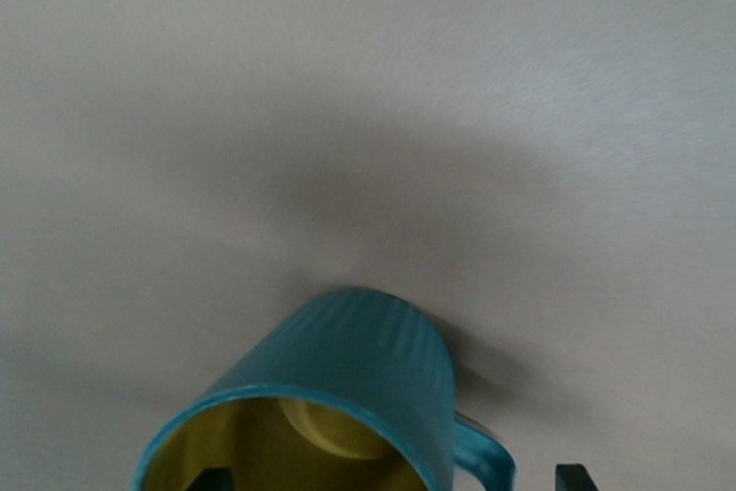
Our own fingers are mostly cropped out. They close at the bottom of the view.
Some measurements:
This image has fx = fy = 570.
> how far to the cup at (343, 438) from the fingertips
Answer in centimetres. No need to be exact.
6 cm in a straight line.
